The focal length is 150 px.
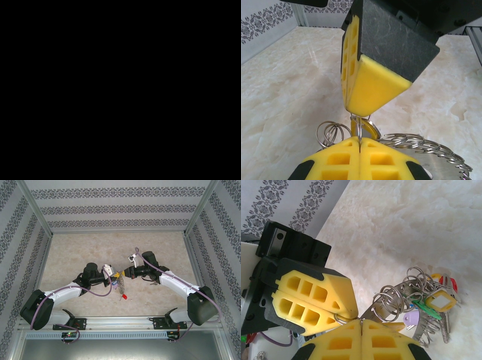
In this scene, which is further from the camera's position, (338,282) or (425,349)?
(425,349)

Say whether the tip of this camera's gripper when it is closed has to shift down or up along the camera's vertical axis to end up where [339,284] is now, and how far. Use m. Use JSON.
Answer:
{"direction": "up", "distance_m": 0.025}

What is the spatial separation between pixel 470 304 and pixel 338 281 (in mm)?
183

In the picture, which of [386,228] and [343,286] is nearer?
[343,286]

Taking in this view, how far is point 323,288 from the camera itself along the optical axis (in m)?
0.114

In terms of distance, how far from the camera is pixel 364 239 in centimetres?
39.8

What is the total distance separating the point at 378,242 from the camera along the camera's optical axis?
1.163 feet

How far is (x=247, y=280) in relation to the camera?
0.428 feet

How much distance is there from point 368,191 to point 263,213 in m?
0.409

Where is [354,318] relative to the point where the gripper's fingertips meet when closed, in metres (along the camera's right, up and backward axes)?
(-0.006, 0.000, -0.018)

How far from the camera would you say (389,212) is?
14.26 inches

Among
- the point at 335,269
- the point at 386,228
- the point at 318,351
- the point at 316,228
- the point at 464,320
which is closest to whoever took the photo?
the point at 318,351

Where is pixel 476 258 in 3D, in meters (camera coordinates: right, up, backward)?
(0.161, 0.018, -0.205)

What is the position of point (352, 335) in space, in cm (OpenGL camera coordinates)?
(-0.5, -3.1, -7.1)

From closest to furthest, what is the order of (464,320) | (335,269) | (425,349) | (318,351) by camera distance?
(318,351), (464,320), (425,349), (335,269)

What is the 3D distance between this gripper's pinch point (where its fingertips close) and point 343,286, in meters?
0.039

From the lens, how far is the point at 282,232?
0.442ft

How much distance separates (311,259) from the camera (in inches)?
6.28

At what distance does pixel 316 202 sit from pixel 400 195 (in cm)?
40.9

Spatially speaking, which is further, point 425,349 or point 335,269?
point 335,269

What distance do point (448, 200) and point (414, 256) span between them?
117mm

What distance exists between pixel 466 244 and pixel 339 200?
508mm

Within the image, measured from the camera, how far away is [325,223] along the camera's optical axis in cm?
61.2

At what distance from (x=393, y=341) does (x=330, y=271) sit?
0.281 feet

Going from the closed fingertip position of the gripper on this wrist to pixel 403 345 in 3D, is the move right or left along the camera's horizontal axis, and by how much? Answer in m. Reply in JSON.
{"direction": "right", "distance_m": 0.017}

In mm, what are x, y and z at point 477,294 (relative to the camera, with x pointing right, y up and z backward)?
(152, -31, -192)

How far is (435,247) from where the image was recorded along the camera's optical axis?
0.252m
